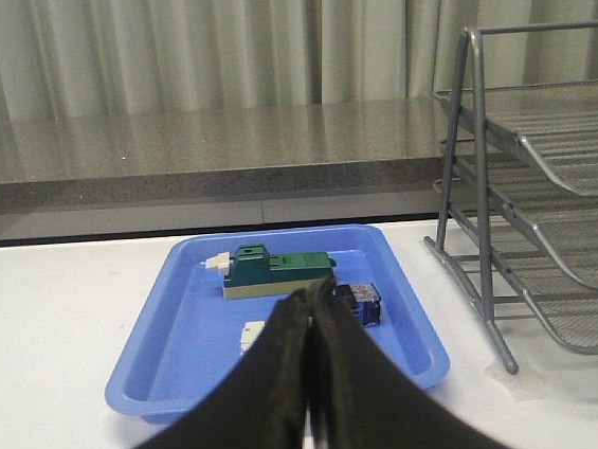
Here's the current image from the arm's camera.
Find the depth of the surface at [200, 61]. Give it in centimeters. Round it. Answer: I'd estimate 124 centimeters.
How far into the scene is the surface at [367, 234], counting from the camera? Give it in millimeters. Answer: The depth is 648 millimeters.
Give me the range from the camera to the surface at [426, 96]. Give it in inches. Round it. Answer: Approximately 49 inches.
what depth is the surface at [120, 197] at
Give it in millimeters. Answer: I'd say 742 millimeters.
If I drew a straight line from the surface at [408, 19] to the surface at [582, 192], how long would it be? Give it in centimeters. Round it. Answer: Straight line: 97 centimeters.
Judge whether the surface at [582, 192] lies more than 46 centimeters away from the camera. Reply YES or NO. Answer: NO
